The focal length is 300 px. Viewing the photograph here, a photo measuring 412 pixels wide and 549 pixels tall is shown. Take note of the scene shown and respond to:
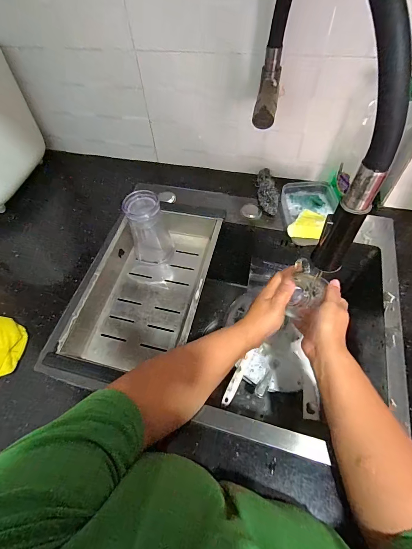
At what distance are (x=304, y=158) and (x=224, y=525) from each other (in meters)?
0.596

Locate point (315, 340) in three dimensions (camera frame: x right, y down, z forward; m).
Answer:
(0.147, 0.089, 0.410)

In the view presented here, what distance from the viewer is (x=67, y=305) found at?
0.503 meters

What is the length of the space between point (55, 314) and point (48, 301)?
3.0 centimetres

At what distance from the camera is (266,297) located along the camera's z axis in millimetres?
439

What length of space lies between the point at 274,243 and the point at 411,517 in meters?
0.428

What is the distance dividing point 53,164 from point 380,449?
798mm

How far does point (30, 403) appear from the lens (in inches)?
16.74

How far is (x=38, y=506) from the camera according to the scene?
7.71 inches

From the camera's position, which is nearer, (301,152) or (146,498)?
(146,498)

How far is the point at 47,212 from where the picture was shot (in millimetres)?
703

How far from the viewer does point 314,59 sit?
1.501ft

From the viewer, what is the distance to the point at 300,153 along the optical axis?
59.8cm

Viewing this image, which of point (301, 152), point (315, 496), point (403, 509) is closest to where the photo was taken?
point (403, 509)

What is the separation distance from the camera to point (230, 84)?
52.5 cm

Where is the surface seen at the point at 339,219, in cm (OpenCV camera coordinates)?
(13.3, -5.6, 30.3)

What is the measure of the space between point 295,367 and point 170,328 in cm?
24.9

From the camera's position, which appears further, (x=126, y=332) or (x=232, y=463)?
(x=126, y=332)

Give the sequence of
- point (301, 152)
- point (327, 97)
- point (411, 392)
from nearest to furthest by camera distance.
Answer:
1. point (411, 392)
2. point (327, 97)
3. point (301, 152)

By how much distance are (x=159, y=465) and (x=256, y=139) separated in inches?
21.95

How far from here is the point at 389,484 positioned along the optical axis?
303 millimetres

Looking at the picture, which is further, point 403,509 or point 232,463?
point 232,463

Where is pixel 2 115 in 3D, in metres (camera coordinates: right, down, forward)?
(-0.407, -0.318, 0.567)
